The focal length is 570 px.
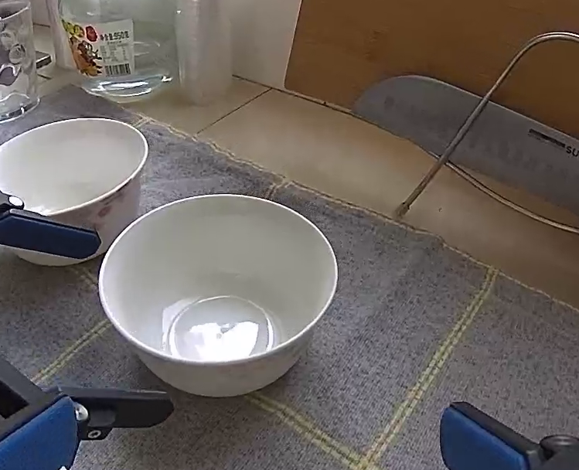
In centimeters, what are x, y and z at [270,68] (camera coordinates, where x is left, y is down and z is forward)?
(1.6, -15.3, 51.5)

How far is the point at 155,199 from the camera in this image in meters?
0.38

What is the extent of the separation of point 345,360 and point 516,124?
17.2 centimetres

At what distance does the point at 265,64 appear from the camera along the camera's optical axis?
1.700 ft

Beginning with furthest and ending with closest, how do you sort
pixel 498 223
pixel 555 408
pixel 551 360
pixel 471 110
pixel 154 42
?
pixel 154 42 > pixel 498 223 > pixel 471 110 > pixel 551 360 > pixel 555 408

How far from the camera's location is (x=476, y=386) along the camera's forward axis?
10.97 inches

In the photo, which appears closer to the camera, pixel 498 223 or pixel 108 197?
pixel 108 197

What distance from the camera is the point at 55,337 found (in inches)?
11.46

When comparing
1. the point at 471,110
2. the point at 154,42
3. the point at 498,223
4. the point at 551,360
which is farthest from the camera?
the point at 154,42

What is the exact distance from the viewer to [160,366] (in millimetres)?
234

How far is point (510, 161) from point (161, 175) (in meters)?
0.24

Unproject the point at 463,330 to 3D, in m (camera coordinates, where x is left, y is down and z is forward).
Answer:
(-0.097, 0.052, 0.308)

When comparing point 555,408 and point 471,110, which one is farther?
point 471,110

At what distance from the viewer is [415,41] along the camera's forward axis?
1.140 feet

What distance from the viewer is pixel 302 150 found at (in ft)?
1.46

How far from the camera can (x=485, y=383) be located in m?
0.28

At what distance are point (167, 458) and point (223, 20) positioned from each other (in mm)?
355

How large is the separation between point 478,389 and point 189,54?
1.163 ft

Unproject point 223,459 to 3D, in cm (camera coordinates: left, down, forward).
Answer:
(2.9, 10.0, 24.4)

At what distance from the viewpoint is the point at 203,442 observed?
0.25 metres

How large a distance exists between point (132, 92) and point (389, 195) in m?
0.25

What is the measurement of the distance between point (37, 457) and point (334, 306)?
0.23m

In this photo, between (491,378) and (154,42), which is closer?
(491,378)
